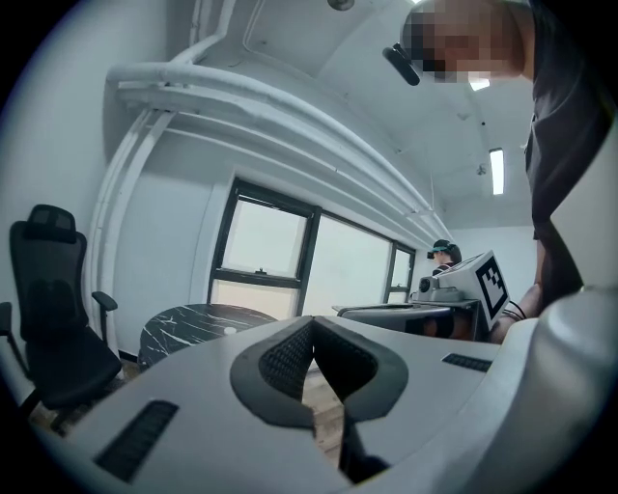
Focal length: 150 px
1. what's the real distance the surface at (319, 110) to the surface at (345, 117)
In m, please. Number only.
1.00
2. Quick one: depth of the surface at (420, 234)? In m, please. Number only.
2.34
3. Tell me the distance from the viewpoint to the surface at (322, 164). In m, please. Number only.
1.19
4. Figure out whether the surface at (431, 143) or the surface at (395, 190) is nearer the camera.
surface at (395, 190)
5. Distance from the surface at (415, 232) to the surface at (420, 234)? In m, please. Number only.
0.22
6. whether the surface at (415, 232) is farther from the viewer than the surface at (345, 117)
Yes.
